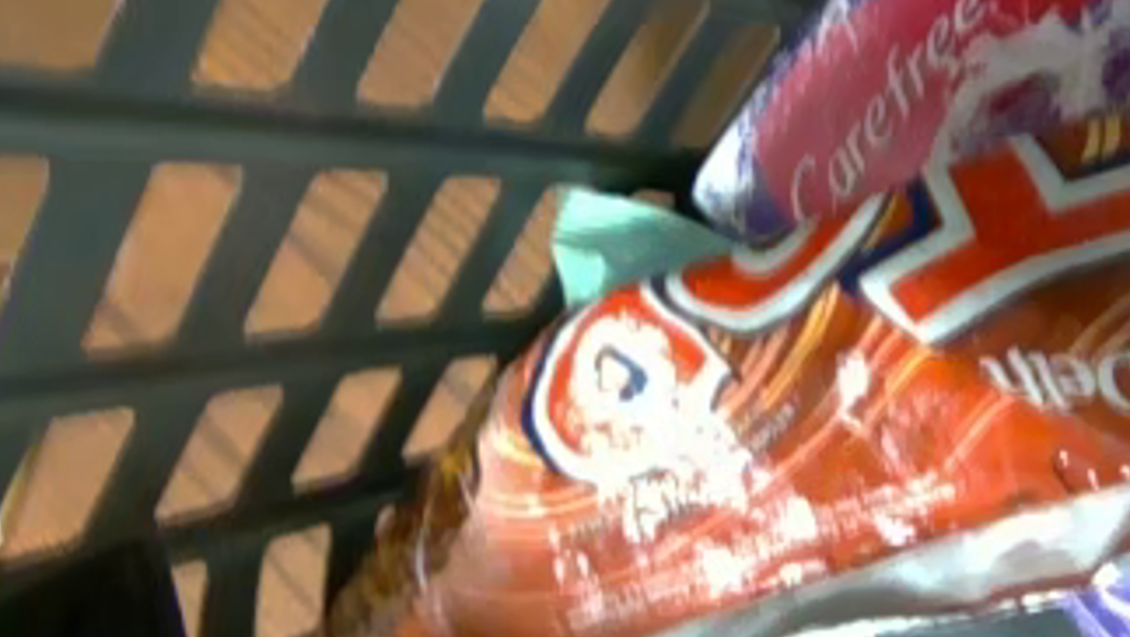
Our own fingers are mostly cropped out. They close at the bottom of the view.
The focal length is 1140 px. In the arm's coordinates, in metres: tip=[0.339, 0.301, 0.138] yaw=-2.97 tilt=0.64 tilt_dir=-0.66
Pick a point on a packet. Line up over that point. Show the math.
Packet: pixel (837, 439)
Where the gripper would land: (864, 502)
Offset right in the picture ~ -0.004 m
Offset up in the picture ~ 0.008 m
Picture right, in the arm's axes = (cos(yaw), sin(yaw)) = (cos(-2.97), sin(-2.97)) = (-0.985, -0.171)
Picture up, in the arm's axes = (-sin(yaw), cos(yaw)) = (0.171, -0.985)
Move = offset right * picture right + offset up * picture up = -0.004 * (-0.985, -0.171) + 0.008 * (0.171, -0.985) = (0.005, -0.007) m
Target = tip + move = (0.339, 0.301) + (0.005, -0.007) = (0.344, 0.294) m
Distance to move = sqrt(0.005**2 + (-0.007)**2) = 0.009 m
Lined up before moving (within 0.02 m)? 0.009 < 0.02, so yes
